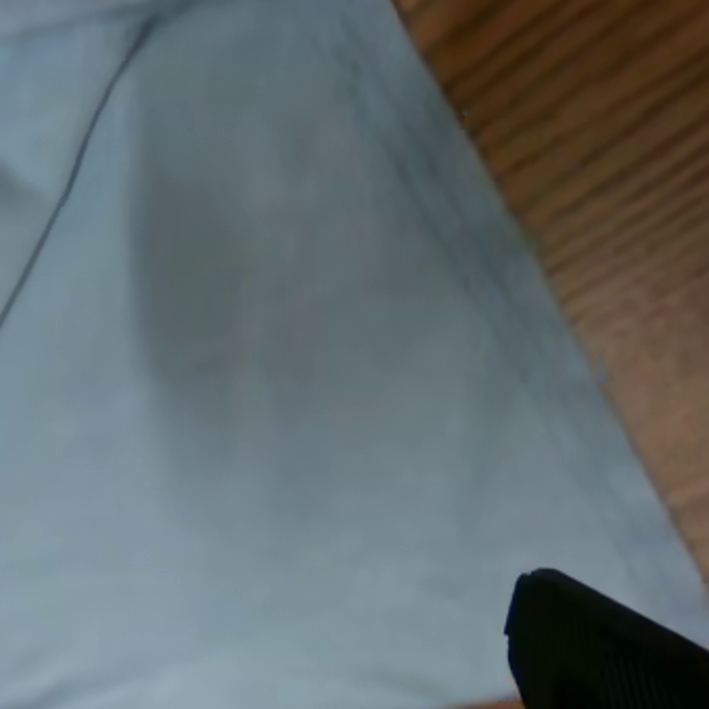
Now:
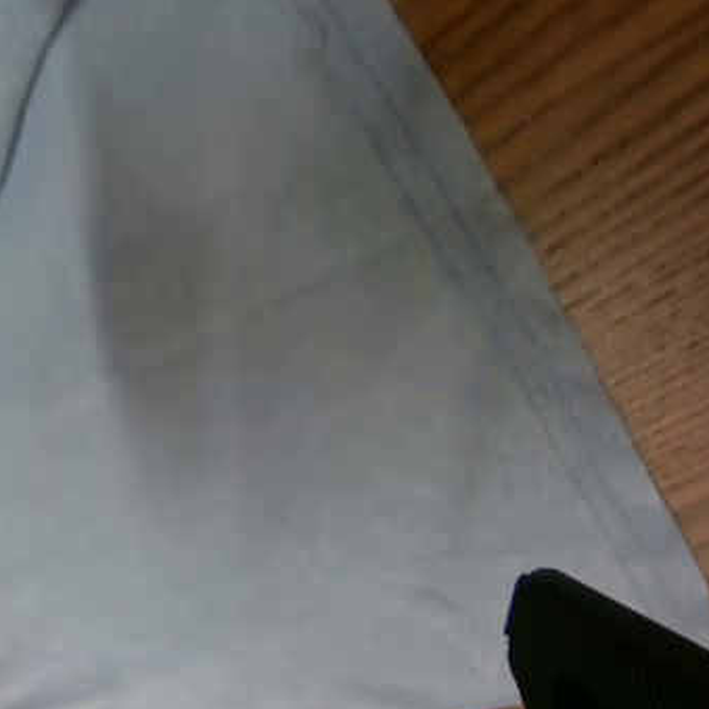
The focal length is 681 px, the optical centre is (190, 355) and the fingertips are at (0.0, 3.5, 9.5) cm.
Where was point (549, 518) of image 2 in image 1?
[552, 514]
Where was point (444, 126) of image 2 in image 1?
[460, 156]
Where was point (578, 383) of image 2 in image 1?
[580, 389]
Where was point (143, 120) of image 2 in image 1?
[194, 146]
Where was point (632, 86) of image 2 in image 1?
[629, 126]
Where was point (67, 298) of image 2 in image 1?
[116, 302]
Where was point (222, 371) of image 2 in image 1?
[251, 371]
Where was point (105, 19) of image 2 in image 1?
[166, 60]
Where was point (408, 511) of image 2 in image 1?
[421, 508]
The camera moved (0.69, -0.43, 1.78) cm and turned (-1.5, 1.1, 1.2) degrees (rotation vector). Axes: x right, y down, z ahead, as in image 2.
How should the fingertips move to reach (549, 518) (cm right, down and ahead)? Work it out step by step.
Match in image 1: (552, 514)
Lens distortion: small
With the camera's turn undone = (552, 514) rotated by (1.5, -1.1, -1.2) degrees = (536, 486)
Shift in y = 486 - 518 = -32 px
Pixels from centre = 486 - 355 = 131 px
Depth = (focal length * move down - pixels from centre * move ahead) / shift = (681 * (-0.43) - 131 * 1.78) / (-32) = (-292.83 - 233.18) / (-32) = -526.01 / (-32) = 16.4 cm
Right of the camera = (x - centre x) * depth / focal length = (549 - 190) * 16.4 / 681 = 8.6 cm
Down from the camera = (y - centre y) * depth / focal length = (518 - 355) * 16.4 / 681 = 3.9 cm
From the fingertips = (right, down, depth) - fingertips = (8.6, 3.9, 16.4) - (0.0, 3.5, 9.5) = (8.6, 0.4, 6.9) cm
Between the fingers? no
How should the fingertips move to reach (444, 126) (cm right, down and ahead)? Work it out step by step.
Match in image 1: (460, 156)
Lens distortion: small
With the camera's turn undone = (460, 156) rotated by (1.5, -1.1, -1.2) degrees = (443, 133)
Shift in y = 133 - 126 = 7 px, too small to triangulate
Depth by eye ≈ 13.0 cm
Right of the camera = (x - centre x) * depth / focal length = (444 - 190) * 13.0 / 681 = 4.8 cm
Down from the camera = (y - centre y) * depth / focal length = (126 - 355) * 13.0 / 681 = -4.4 cm
From the fingertips = (right, down, depth) - fingertips = (4.8, -4.4, 13.0) - (0.0, 3.5, 9.5) = (4.8, -7.9, 3.5) cm
Between the fingers? no
